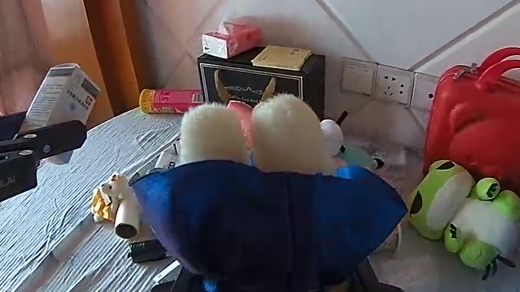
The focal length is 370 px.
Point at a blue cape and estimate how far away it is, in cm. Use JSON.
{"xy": [266, 239], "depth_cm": 8.7}
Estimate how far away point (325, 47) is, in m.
0.807
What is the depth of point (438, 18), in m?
0.635
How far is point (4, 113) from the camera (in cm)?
134.1
